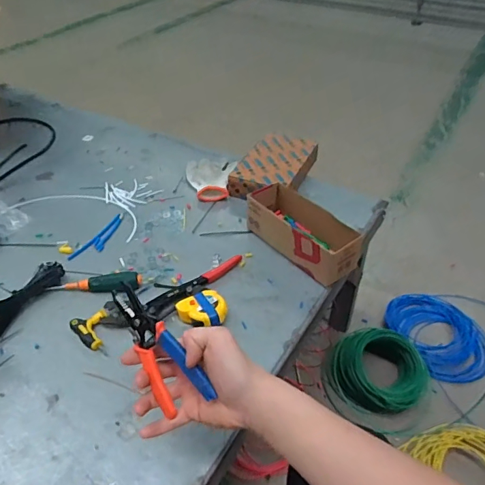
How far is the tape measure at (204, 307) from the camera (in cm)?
74.0
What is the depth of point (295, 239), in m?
0.816
